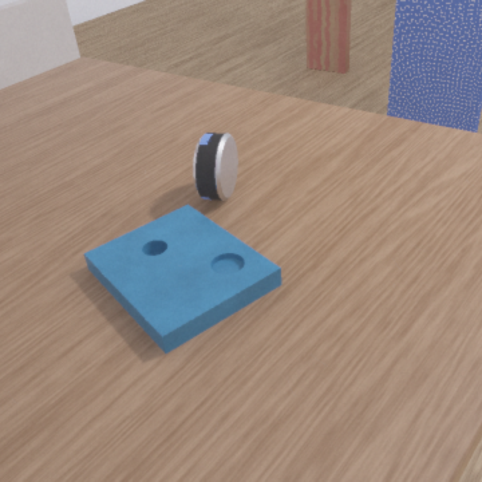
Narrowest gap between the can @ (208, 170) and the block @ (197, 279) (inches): 0.9
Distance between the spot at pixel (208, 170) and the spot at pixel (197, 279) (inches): 6.4
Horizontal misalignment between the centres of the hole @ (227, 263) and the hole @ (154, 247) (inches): 3.5
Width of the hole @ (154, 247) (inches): 1.1
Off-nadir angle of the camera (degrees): 54
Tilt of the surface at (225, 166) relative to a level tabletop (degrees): 89
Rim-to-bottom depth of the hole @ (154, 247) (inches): 0.6
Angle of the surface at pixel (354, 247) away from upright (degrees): 90
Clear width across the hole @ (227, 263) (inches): 1.4
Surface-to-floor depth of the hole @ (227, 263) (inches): 0.3
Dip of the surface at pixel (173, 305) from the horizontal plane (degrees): 0
